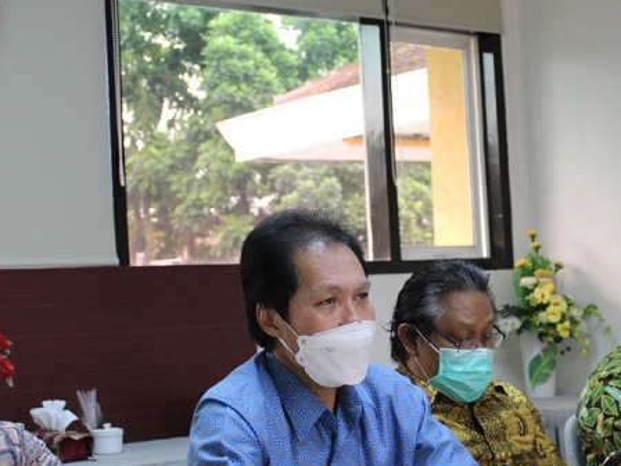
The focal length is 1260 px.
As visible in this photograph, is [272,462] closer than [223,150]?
Yes

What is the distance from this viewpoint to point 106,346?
4.35 metres

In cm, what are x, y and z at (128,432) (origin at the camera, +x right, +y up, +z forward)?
(-63, -69, 437)

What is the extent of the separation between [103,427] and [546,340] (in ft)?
6.64

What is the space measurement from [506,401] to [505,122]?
2.78 metres

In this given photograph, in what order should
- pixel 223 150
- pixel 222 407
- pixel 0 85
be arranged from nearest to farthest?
1. pixel 222 407
2. pixel 0 85
3. pixel 223 150

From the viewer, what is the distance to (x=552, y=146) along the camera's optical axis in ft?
18.1

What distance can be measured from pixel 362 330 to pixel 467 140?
343cm

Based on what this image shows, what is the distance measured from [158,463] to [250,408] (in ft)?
5.64

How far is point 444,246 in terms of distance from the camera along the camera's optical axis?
545cm

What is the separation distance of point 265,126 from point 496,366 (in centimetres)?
143

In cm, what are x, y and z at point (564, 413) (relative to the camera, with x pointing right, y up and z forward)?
(99, -71, 486)

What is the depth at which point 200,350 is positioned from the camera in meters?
4.59

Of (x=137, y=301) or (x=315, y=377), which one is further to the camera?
(x=137, y=301)

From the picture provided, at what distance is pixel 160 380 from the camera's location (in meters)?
4.47

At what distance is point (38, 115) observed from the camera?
4.27m

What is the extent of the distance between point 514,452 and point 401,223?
8.02 ft

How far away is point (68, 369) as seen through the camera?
4258mm

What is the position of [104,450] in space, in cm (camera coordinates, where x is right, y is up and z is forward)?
(-66, -70, 404)

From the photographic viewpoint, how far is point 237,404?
2157 mm

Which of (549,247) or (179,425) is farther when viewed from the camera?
(549,247)

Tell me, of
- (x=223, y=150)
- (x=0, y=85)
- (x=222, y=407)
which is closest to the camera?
(x=222, y=407)

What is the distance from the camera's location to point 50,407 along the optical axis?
3989 millimetres
